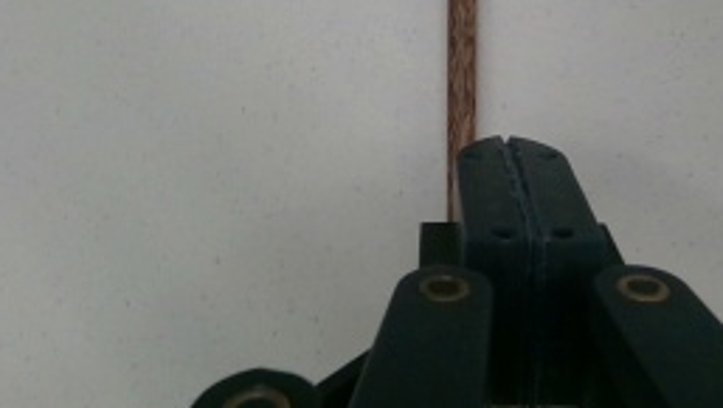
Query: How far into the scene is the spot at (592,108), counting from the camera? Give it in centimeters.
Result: approximately 11.8 cm
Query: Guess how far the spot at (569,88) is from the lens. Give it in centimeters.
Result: approximately 11.9 cm
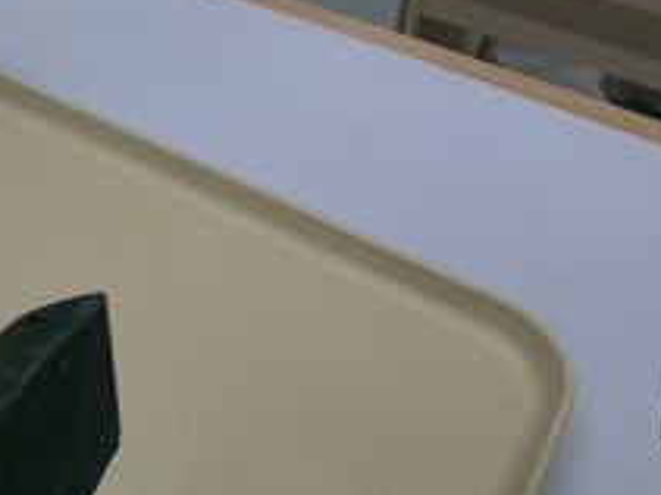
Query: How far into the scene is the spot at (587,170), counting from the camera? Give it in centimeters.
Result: approximately 34.1 cm
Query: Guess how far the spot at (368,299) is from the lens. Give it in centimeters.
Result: approximately 23.3 cm
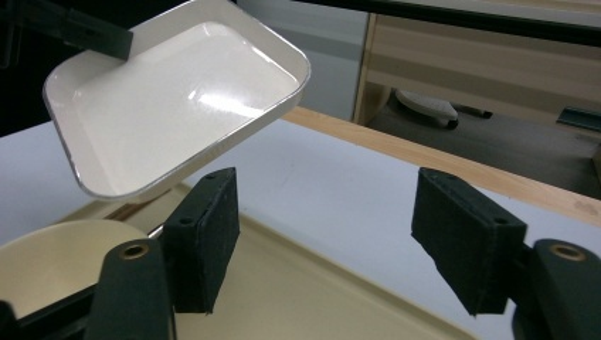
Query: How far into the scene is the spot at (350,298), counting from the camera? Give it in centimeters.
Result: approximately 25.0 cm
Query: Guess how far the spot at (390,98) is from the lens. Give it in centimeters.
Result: approximately 204.2 cm
